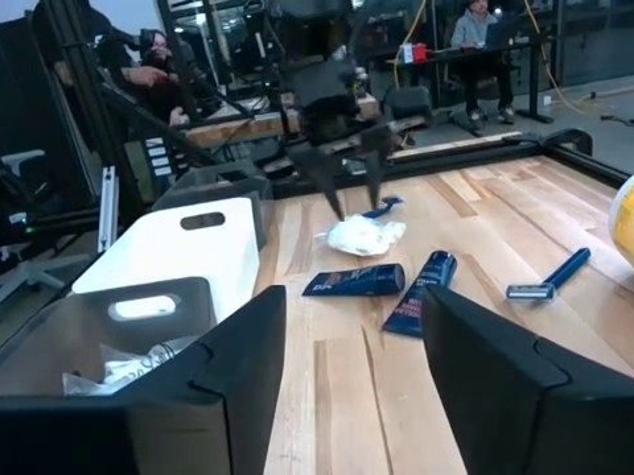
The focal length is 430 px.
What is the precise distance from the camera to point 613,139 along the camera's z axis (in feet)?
11.075

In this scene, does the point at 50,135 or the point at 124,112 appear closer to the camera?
the point at 124,112

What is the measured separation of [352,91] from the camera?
1.283 feet

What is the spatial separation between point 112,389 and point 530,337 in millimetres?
302

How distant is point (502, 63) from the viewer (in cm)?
389.9

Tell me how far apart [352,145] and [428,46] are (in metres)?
3.748

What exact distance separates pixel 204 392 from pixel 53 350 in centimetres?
34.0

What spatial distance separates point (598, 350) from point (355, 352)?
0.591 ft

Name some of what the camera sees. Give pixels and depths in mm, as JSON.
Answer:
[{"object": "white crinkly packet", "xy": [362, 236], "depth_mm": 509}]

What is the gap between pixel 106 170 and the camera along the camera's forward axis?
2.390ft

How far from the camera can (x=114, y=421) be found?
0.112 ft

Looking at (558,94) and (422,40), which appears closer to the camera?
(422,40)

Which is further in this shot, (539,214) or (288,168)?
(539,214)

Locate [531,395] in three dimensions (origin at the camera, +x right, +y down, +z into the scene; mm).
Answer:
(32, 23, 63)

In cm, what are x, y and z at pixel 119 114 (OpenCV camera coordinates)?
(-32.6, -20.4, 71.4)

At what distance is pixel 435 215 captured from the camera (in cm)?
57.9

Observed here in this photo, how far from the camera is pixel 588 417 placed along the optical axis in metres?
0.052

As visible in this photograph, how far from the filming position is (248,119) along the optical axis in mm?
1947
